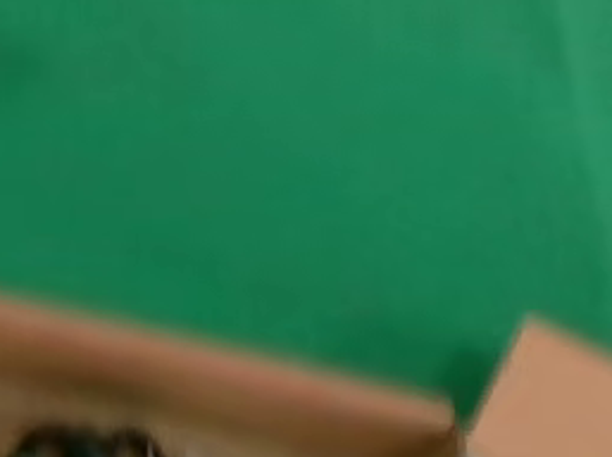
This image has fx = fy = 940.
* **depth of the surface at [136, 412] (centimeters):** 31
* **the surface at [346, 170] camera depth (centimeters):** 40
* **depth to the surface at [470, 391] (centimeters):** 38
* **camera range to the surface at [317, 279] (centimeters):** 37
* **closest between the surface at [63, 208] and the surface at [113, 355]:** surface at [113, 355]
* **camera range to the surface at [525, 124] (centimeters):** 46
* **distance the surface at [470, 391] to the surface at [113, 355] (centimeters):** 16
